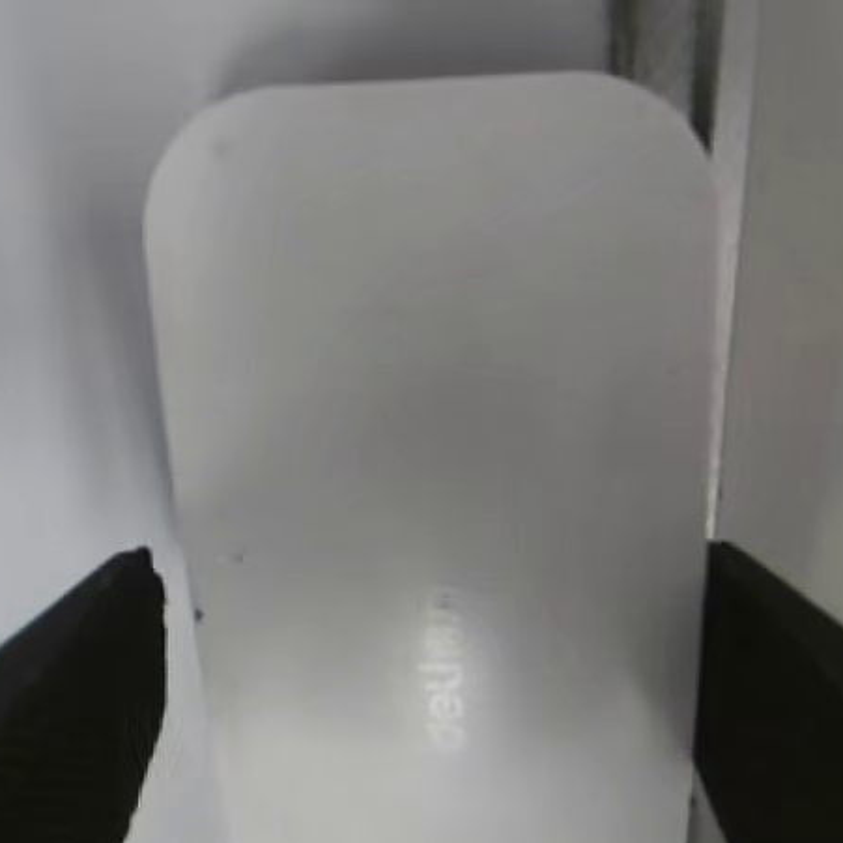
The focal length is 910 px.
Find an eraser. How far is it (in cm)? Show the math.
Location: (432, 468)
Edges: (174, 485), (705, 485)
Apparent size = 705 - 174 = 531 px
Actual size ≈ 5.9 cm
Depth = focal length * actual size / apparent size = 910 * 5.9 / 531 = 10.1 cm
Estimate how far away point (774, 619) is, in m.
0.095
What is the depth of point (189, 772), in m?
0.159
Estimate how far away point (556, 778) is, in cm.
11.3
